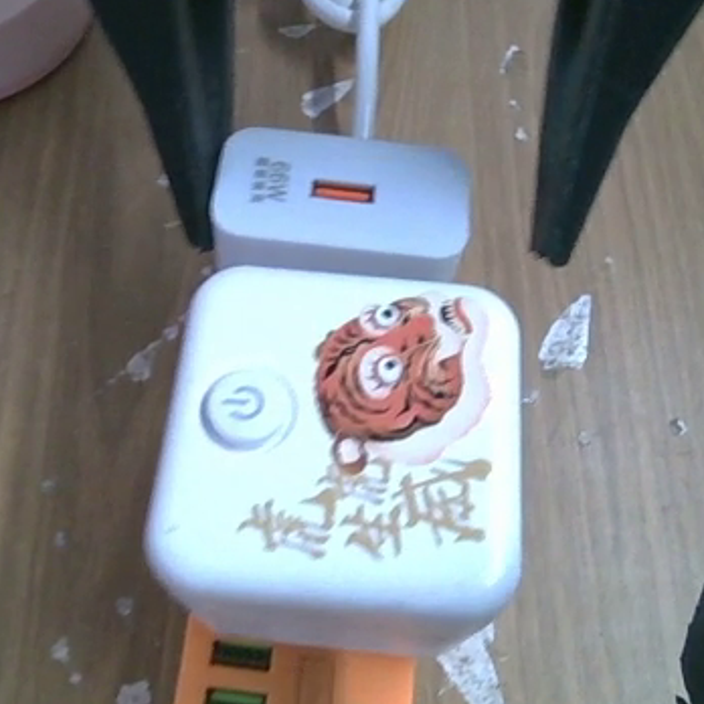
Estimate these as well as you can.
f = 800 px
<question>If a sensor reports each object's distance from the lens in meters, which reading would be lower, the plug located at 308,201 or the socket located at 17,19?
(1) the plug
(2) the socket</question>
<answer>(1) the plug</answer>
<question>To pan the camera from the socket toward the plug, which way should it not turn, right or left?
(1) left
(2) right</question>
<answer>(1) left</answer>
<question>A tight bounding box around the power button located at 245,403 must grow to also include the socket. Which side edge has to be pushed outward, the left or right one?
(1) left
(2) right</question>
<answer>(1) left</answer>
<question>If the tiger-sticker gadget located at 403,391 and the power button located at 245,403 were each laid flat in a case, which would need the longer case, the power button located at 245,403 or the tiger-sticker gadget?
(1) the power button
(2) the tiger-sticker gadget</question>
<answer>(2) the tiger-sticker gadget</answer>
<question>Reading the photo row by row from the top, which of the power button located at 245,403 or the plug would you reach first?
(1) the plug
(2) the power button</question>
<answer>(1) the plug</answer>
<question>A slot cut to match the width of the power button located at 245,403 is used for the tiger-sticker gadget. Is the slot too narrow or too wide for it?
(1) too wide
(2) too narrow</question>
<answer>(2) too narrow</answer>
